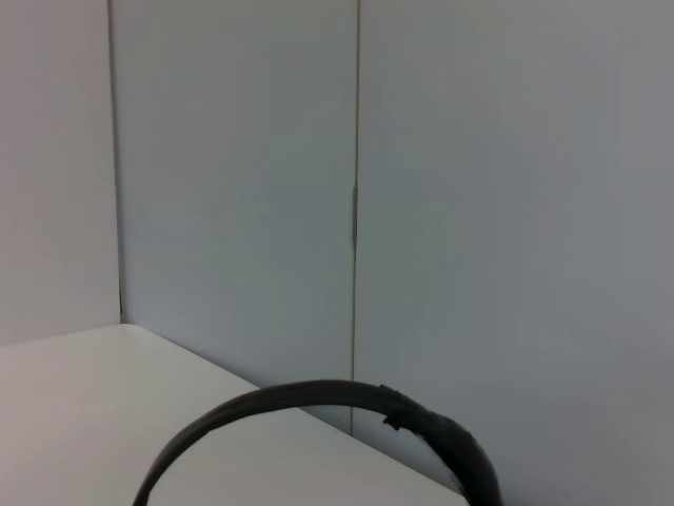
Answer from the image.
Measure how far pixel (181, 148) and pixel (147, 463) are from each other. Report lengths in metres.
Approximately 0.320 meters
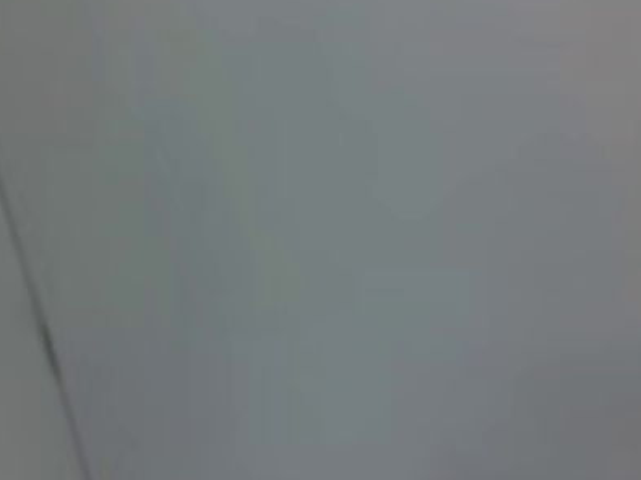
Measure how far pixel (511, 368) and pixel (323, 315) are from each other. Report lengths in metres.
Approximately 0.095 meters
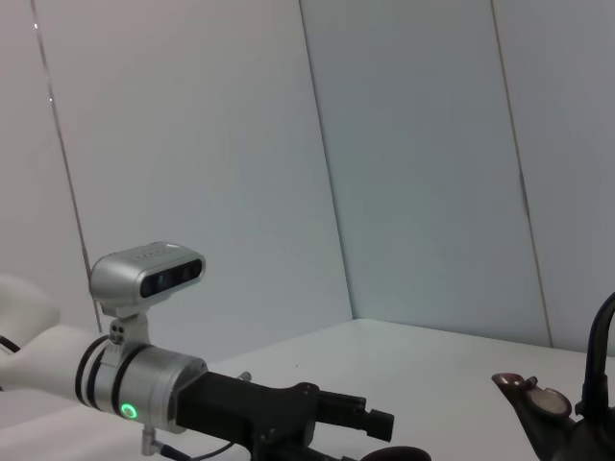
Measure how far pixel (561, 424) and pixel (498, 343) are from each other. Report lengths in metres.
Approximately 0.434 meters
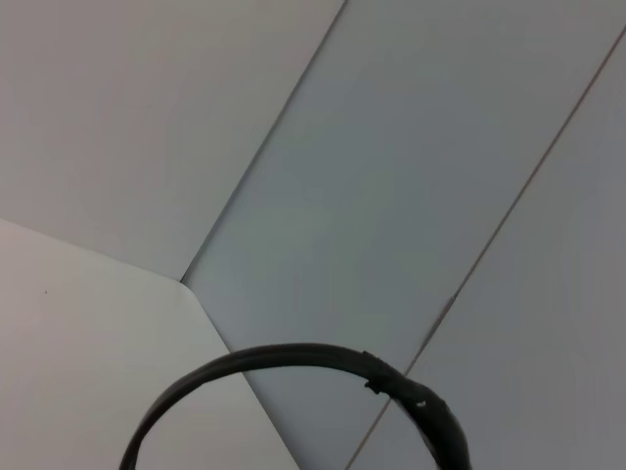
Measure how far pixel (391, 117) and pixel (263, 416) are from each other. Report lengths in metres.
Approximately 0.321 meters
